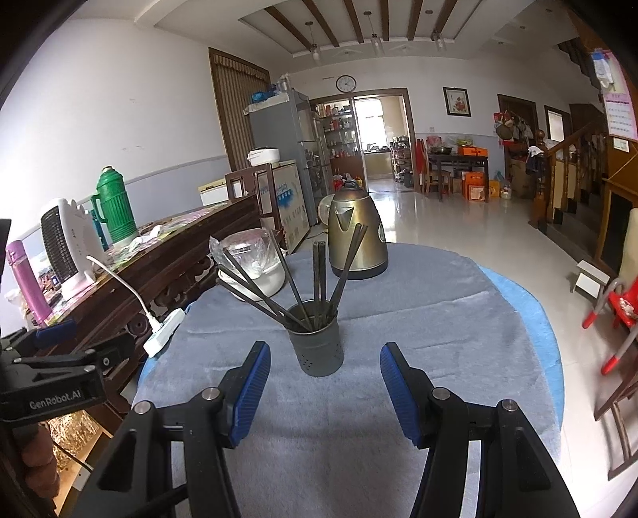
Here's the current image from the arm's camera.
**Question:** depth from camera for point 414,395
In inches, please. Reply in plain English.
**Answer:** I'd say 3.3 inches.

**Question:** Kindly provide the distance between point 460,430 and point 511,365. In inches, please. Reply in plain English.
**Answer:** Around 14.0 inches, point to point.

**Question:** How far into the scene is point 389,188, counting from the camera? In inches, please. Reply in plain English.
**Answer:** Maybe 179.6 inches.

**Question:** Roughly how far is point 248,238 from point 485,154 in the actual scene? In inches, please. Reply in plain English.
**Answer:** Around 157.1 inches.

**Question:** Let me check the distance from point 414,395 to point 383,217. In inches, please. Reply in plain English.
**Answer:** Close to 121.5 inches.

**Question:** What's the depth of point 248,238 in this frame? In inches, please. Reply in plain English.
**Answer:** I'd say 22.0 inches.

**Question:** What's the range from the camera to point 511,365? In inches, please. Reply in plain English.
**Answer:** Roughly 11.4 inches from the viewpoint.

